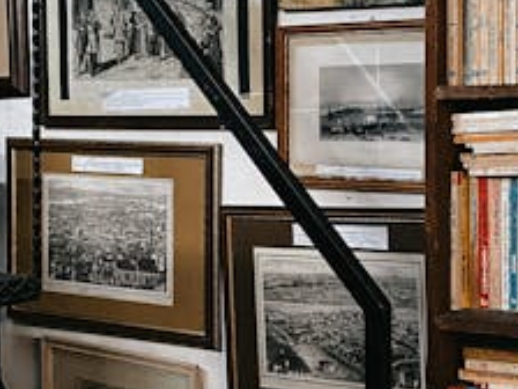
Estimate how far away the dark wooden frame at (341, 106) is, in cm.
202.1
